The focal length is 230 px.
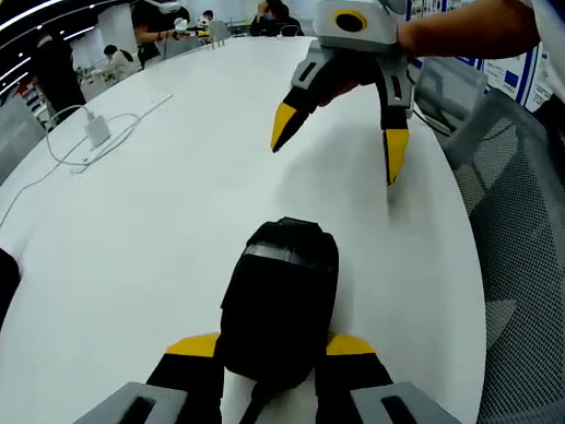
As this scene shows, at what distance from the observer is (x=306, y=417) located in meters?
0.102

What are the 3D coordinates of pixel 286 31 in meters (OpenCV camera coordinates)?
(0.041, -1.277, 1.258)

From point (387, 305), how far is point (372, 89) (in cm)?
51.4

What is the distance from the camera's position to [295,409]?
107mm

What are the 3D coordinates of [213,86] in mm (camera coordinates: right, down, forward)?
(-162, -303, 479)

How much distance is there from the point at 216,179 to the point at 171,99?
0.351 meters

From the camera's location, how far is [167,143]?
30.8cm

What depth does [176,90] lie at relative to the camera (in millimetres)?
498

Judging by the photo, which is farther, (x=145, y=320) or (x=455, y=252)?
(x=455, y=252)

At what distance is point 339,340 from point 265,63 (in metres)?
0.764

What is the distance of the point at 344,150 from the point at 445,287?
8.00 inches

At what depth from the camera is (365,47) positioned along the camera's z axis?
6.59 inches

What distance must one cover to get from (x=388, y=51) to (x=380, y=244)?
18.3 cm

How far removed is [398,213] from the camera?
8.52 inches

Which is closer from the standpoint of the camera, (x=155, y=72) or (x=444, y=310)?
(x=444, y=310)

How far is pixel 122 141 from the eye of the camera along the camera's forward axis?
13.03 inches

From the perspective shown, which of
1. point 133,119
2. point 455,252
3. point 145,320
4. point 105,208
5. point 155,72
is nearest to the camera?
point 145,320

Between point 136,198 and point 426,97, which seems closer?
point 136,198

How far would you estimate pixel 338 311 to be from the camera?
15.5cm

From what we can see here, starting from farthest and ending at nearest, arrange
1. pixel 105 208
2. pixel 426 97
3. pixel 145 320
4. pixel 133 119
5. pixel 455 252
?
pixel 426 97, pixel 133 119, pixel 105 208, pixel 455 252, pixel 145 320

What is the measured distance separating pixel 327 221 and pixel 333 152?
0.374ft

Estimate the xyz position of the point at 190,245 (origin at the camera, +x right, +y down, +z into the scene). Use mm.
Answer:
(-82, 29, 193)

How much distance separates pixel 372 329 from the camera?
14.4cm
